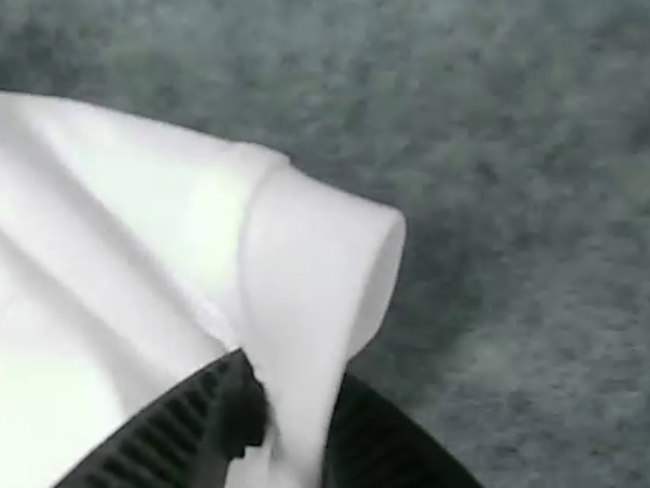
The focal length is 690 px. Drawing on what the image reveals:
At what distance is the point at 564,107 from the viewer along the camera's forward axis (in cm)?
11.2

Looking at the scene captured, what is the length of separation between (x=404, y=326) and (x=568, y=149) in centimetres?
4.2

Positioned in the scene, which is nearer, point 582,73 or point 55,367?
point 582,73

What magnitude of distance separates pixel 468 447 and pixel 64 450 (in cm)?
8.2

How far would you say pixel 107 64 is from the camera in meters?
0.11

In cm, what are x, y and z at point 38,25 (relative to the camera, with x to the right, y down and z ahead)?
(-4.5, -3.4, 11.0)

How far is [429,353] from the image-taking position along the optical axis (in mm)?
132

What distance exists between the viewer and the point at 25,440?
0.443ft

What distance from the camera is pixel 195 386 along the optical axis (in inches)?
4.54

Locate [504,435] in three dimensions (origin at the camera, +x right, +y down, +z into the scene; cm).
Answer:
(3.7, 3.9, 14.0)

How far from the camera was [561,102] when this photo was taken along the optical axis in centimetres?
11.2

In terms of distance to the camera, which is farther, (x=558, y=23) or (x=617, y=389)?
(x=617, y=389)

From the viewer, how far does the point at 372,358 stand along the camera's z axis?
0.437 ft

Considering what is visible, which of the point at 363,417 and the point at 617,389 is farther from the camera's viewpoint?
the point at 617,389

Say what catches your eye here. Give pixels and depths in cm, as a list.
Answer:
- white shirt (66,306): 12.8 cm
- grey carpet-like table cover (626,108): 11.2 cm

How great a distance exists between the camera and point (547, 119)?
113mm

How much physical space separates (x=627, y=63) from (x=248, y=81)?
5.9cm

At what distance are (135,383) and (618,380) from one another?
9.3 cm
